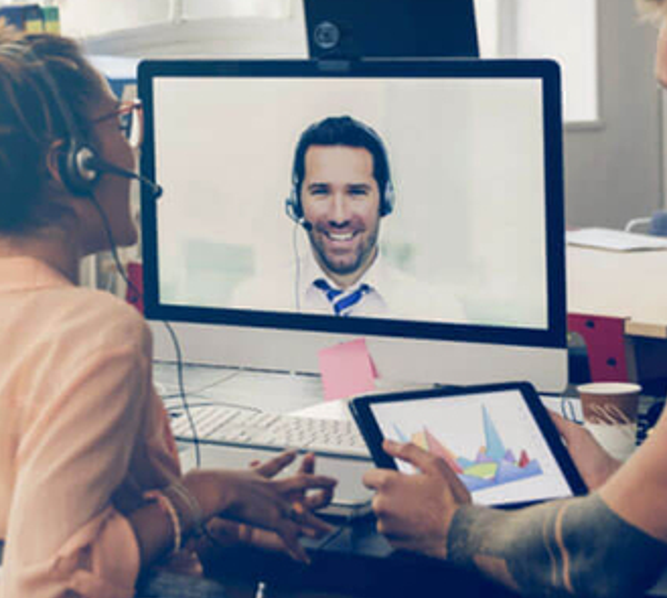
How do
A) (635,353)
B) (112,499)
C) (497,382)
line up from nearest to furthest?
(112,499) → (497,382) → (635,353)

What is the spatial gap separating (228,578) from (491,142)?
63 cm

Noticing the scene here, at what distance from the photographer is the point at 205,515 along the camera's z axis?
1373 millimetres

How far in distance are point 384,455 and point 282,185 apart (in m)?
0.51

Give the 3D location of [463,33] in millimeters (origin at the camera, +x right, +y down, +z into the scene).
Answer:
(199, -408, 2210)

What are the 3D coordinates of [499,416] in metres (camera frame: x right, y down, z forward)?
(0.18, 0.13, 1.56)

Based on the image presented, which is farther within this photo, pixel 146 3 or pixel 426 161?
pixel 146 3

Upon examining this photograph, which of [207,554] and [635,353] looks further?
[635,353]

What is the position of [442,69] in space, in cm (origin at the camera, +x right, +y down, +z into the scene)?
(13, -28, 177)

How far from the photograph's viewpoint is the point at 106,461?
3.99 feet

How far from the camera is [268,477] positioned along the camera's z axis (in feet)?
5.00

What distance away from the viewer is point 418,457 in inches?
57.0

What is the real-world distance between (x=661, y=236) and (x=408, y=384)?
1900mm

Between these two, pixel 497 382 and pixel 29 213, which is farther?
pixel 497 382

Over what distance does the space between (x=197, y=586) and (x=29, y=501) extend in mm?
158

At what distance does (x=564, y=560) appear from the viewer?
1.26 m

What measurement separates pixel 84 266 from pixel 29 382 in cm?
196

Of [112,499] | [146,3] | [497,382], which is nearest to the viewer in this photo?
[112,499]

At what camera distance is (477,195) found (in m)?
1.76

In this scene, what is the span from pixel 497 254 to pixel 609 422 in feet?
0.85

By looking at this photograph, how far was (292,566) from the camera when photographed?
142 centimetres

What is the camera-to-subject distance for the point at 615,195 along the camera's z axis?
5218mm

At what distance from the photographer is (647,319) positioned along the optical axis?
2299 mm
